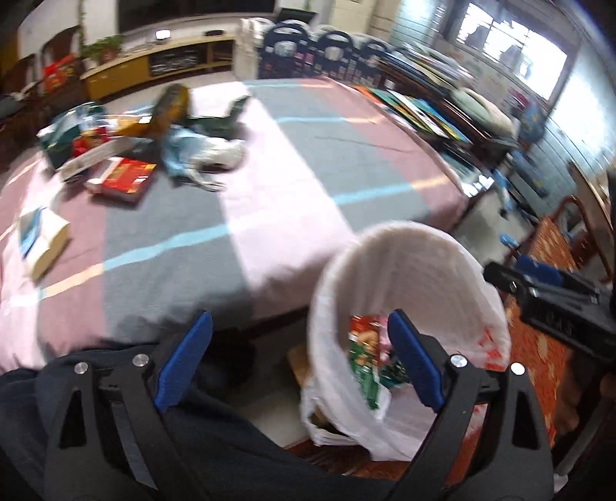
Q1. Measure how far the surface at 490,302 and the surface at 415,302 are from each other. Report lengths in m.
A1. about 0.134 meters

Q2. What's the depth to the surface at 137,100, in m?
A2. about 1.330 meters

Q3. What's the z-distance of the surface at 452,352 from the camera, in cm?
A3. about 27.3 centimeters

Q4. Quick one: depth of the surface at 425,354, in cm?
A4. about 7.5 centimeters

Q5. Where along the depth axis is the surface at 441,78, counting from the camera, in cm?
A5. about 52.8 centimeters

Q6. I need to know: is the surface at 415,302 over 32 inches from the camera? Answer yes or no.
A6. no

